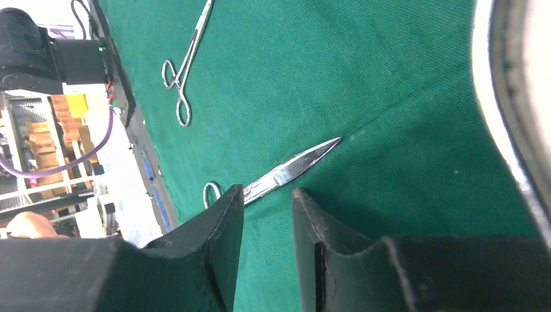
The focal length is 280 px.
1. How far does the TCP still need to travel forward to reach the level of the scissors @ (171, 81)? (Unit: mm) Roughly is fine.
143 millimetres
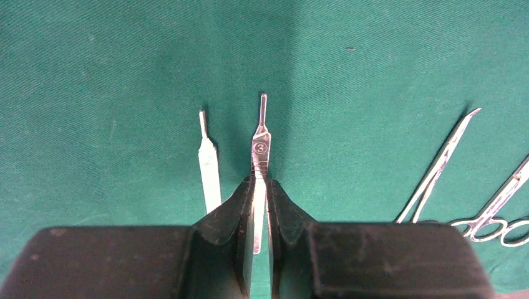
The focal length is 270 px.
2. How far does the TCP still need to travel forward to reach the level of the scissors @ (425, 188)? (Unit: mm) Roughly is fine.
9 millimetres
